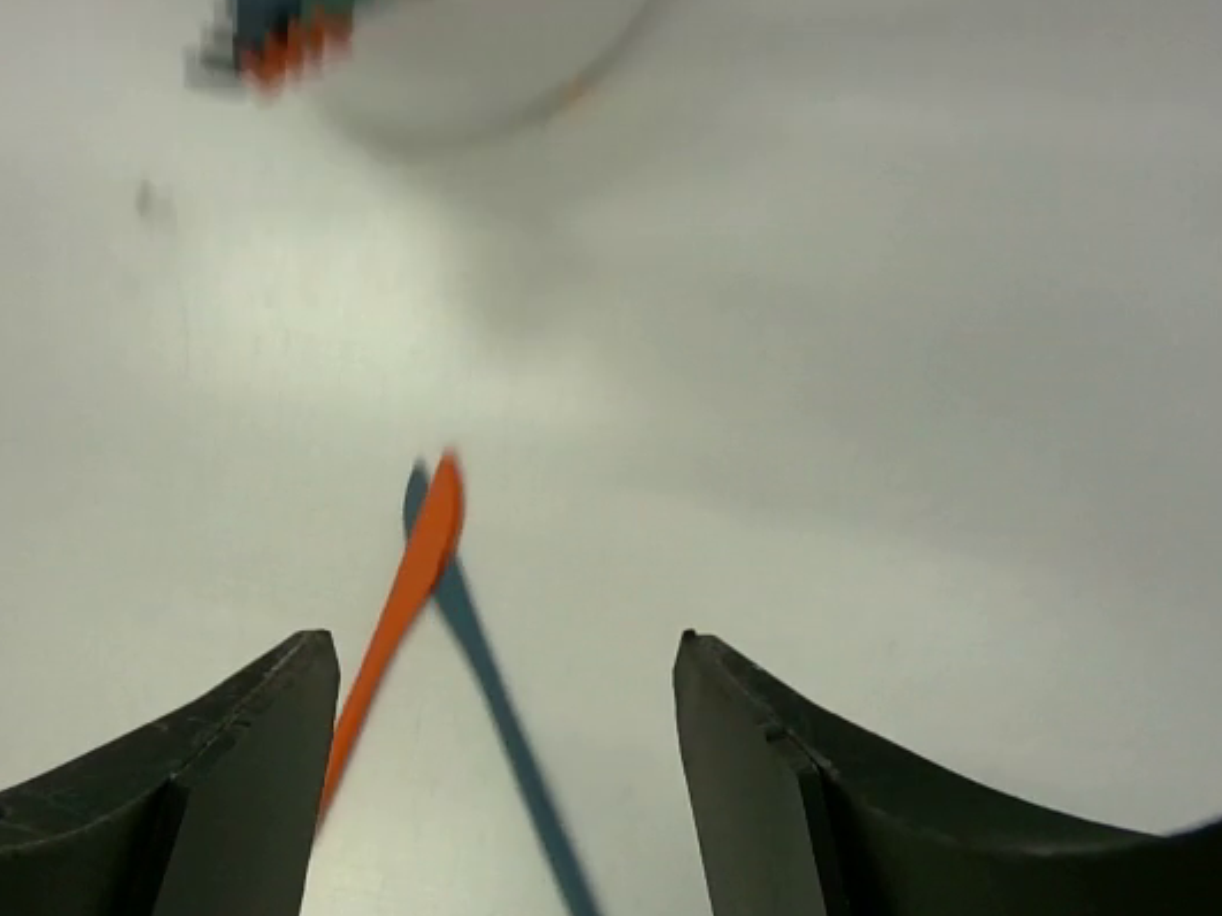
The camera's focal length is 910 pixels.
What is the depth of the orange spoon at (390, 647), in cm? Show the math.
Physical span ~ 12.5 cm
Opposite edges: (321, 825), (459, 474)
Span in the image = sqrt((459 - 321)**2 + (825 - 474)**2) = 377 px
Distance = focal length * physical span / span in the image = 910 * 12.5 / 377 = 30.2 cm
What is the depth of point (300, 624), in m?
0.301
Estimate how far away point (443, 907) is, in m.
0.294
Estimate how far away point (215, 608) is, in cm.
30.6
